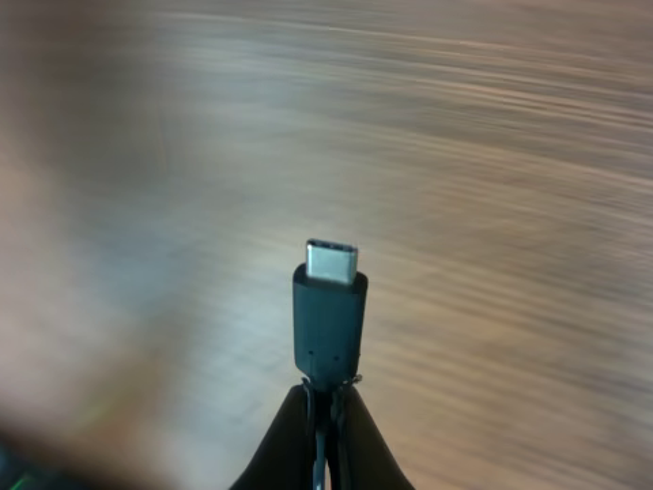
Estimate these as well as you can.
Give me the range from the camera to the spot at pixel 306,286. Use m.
0.084 m.
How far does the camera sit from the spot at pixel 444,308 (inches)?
7.5 in.
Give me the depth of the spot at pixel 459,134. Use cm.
16.6 cm.
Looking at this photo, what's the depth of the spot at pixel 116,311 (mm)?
266 mm.
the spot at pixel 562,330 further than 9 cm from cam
Yes.
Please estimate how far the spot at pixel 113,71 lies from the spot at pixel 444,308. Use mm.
191 mm.
